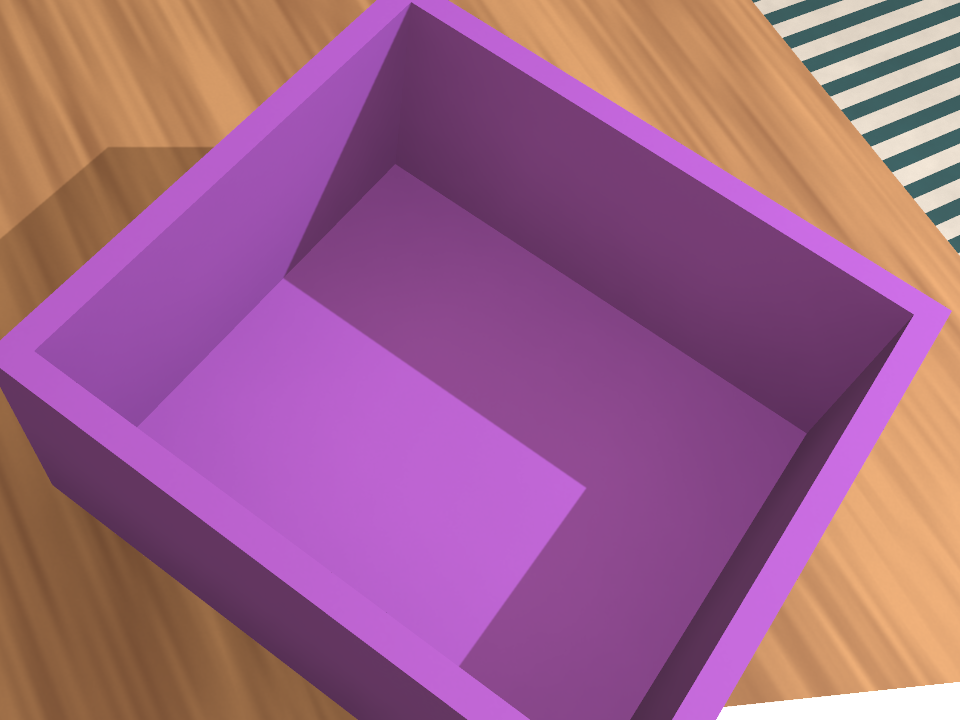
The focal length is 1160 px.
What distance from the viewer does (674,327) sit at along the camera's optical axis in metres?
0.276

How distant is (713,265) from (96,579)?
14.6cm

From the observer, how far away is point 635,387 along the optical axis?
0.275m

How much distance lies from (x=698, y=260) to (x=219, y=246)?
0.335 ft

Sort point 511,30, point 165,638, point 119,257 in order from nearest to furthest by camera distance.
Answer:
point 119,257 < point 165,638 < point 511,30

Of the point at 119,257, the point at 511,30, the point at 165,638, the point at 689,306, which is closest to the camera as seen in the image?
the point at 119,257

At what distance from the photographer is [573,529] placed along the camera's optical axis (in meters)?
0.256

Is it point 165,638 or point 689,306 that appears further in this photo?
point 689,306

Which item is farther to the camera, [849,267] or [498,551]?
[498,551]

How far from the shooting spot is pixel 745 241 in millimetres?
239

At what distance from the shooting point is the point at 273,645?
230 millimetres

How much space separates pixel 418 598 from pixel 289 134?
0.100 m

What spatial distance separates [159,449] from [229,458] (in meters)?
0.061

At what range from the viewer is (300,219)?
0.869 feet

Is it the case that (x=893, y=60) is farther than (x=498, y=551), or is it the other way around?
(x=893, y=60)

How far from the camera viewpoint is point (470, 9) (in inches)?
12.97

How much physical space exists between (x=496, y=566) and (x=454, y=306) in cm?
6.5

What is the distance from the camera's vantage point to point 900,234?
31.1 centimetres

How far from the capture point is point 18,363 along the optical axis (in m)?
0.197

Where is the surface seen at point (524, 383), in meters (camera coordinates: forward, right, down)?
(0.271, 0.010, 0.005)

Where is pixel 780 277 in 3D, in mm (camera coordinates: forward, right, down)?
(241, 62, -17)

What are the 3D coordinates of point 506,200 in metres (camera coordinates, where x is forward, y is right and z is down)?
(0.279, 0.006, -0.038)

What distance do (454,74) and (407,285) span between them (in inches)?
2.06
